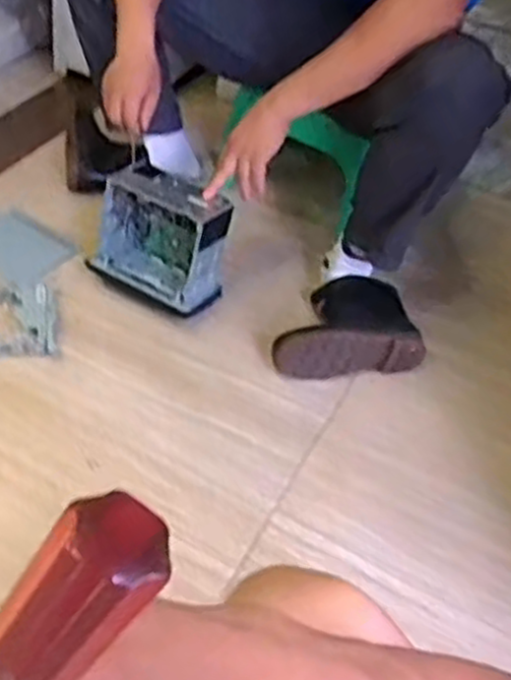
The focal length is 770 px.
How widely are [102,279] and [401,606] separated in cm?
66.3

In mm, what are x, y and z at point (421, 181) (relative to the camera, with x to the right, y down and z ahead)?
(221, -211, 1086)

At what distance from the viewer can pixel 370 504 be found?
1022 millimetres

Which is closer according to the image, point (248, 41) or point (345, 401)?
point (345, 401)

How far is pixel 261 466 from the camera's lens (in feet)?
3.423

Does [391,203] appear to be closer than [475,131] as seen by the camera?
No

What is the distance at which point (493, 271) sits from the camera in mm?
1434

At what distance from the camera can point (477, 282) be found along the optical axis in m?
1.335

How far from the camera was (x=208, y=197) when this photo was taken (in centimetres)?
113.3

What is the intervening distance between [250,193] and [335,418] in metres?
0.350

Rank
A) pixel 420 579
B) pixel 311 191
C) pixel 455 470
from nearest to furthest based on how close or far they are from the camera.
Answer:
1. pixel 420 579
2. pixel 455 470
3. pixel 311 191

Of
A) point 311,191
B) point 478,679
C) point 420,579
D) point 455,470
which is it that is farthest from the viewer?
point 311,191

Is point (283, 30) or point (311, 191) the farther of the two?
point (311, 191)

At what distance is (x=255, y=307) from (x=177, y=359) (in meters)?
0.162

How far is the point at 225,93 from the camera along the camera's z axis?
161.5cm

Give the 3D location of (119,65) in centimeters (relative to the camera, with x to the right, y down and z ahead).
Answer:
(-19.7, -38.9, 110.9)

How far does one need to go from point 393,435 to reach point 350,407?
71 mm

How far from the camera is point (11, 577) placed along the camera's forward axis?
2.791ft

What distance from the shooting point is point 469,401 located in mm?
1174

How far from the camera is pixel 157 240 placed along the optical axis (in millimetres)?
1240

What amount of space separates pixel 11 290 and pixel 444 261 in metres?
0.701

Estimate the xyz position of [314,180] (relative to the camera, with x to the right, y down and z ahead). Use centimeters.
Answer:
(10.6, -29.4, 148.0)

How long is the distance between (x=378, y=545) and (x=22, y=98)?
1197 mm
